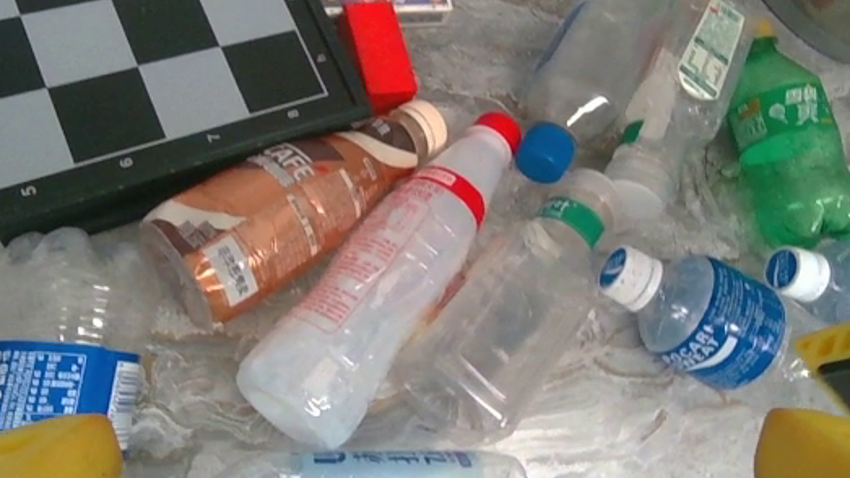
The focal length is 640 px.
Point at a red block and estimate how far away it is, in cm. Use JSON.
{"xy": [369, 25], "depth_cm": 36.0}
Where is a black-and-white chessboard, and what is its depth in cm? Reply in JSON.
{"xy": [122, 25], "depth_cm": 30.4}
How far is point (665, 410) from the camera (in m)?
0.36
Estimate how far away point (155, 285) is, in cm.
26.9
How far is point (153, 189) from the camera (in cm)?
28.9
